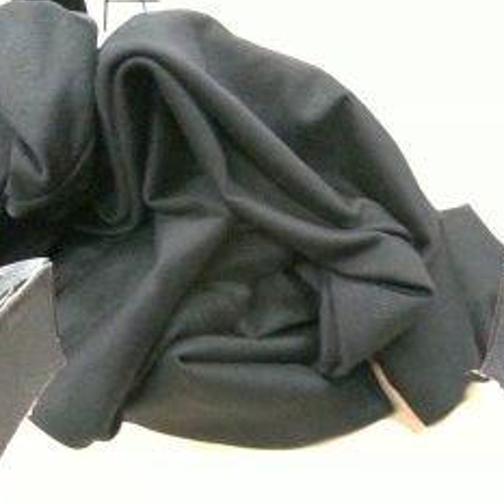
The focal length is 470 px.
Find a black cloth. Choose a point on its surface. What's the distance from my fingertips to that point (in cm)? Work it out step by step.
Where the fingertips would meet: at (265, 281), depth ≈ 11.2 cm
Black cloth: at (167, 158), depth ≈ 17.3 cm
Ahead = object depth - fingertip depth = 17.3 - 11.2 = 6.1 cm
Right of the fingertips ≈ -3.1 cm
Down from the fingertips ≈ -4.0 cm
Straight-line distance = √(ahead² + right² + down²) = √(6.1² + (-3.1)² + (-4.0)²) = 7.9 cm
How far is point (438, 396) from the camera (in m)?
0.164
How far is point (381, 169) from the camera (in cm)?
17.5
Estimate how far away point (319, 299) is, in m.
0.179
